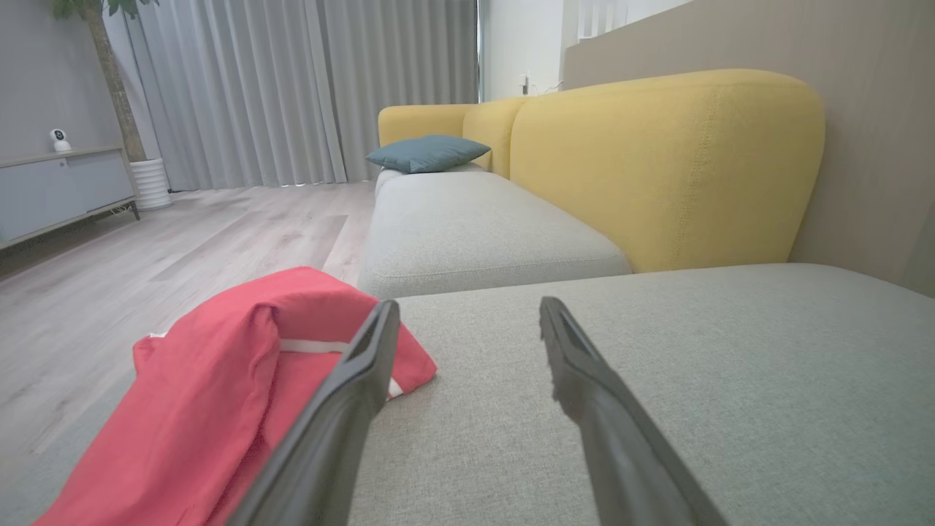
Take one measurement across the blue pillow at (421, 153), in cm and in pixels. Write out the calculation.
True size ~ 64.0 cm
Edge pixels: (366, 157), (488, 150)
Size in the image = sqrt((488 - 366)**2 + (157 - 150)**2) = 122 px
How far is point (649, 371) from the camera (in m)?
0.32
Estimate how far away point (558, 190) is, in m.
1.15
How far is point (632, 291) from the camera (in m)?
0.47
